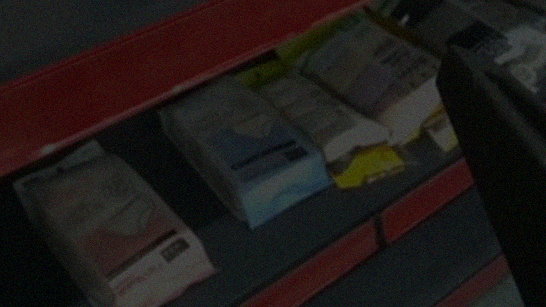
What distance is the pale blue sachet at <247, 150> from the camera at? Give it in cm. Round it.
75 cm

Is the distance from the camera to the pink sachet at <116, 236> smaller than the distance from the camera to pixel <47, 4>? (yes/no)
no

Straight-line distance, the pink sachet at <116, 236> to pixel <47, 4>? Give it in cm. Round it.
40 cm

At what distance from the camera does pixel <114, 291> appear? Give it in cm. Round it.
62 cm

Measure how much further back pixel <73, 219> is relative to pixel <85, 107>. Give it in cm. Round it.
37 cm

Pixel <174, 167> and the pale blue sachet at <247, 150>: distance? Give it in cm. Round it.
10 cm

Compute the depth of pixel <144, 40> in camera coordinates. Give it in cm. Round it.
31 cm

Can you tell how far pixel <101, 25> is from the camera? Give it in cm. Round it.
29 cm

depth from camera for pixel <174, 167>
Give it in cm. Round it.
78 cm

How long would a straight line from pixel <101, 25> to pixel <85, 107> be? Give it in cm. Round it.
4 cm

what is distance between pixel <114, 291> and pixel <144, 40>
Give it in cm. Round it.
38 cm

